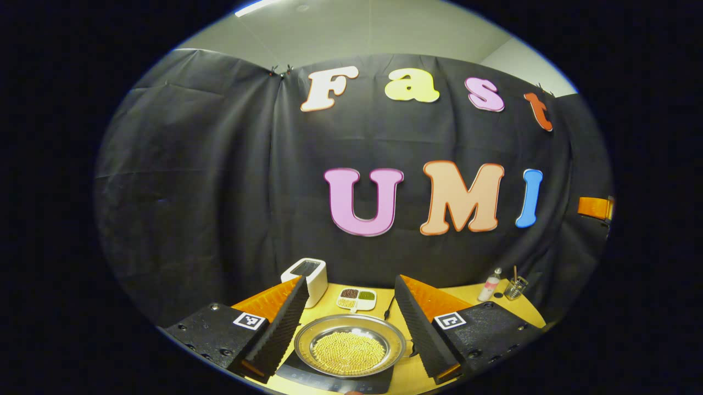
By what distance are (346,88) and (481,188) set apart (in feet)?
2.335

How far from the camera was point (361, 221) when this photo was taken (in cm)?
65.8

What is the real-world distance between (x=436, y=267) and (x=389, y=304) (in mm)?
255

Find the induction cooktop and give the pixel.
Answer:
[335, 379]

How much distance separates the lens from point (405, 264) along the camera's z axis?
2.101 feet

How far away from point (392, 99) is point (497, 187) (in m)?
0.565

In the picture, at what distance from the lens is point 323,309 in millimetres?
540

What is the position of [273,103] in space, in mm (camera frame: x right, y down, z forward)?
(-395, -560, 686)

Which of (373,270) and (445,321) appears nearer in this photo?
(445,321)

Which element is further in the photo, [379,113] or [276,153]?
[276,153]

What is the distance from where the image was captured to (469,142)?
513 mm

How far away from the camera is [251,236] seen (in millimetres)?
682

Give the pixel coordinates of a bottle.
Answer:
(489, 285)

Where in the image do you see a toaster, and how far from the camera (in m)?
(311, 277), 0.551 m

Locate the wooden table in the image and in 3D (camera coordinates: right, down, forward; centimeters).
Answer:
(469, 294), at (52.7, 47.4, 54.4)

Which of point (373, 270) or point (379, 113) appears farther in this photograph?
point (373, 270)

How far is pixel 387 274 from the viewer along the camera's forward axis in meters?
0.664

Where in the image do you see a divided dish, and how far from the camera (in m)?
[356,299], 0.606 m

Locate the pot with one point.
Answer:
[350, 345]

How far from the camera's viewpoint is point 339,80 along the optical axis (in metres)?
0.606

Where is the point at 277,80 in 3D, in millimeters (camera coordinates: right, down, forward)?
(-405, -743, 667)

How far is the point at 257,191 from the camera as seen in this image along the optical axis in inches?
27.63

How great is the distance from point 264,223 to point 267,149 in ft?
1.282
